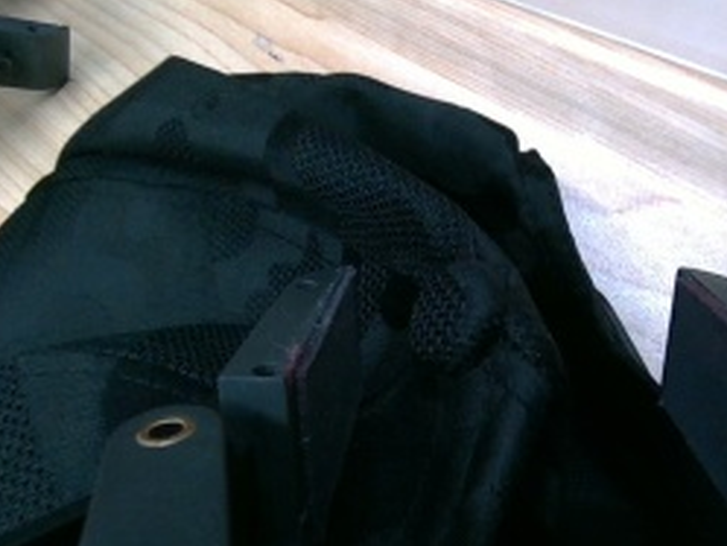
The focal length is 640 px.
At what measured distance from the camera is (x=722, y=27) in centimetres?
14.9

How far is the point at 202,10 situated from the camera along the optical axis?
0.25 metres

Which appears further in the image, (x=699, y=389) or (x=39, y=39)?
(x=39, y=39)

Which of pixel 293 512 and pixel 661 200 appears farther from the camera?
pixel 661 200

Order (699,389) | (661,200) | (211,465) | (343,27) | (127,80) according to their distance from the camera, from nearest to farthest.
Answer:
(211,465), (699,389), (661,200), (343,27), (127,80)

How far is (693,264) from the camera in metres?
0.14

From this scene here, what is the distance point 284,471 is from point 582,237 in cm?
10.8

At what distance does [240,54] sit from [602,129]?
13.1cm

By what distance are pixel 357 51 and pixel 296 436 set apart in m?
0.17

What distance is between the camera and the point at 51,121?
250 millimetres

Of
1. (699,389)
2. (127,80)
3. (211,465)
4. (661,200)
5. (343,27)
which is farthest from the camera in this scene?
(127,80)

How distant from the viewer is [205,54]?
9.43 inches

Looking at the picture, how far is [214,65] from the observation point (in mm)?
235

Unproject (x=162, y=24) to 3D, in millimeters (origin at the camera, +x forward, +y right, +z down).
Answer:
(255, -74, -93)

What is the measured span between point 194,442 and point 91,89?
217 millimetres

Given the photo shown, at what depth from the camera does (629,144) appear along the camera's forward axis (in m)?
0.16

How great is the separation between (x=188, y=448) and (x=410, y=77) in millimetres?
157

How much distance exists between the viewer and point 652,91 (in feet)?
0.55

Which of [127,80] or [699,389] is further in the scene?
[127,80]

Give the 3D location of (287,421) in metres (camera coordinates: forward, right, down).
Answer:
(0.073, -0.008, 0.017)

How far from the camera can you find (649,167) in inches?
6.16

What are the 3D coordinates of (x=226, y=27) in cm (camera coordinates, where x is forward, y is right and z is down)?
(24.2, -4.8, -8.9)
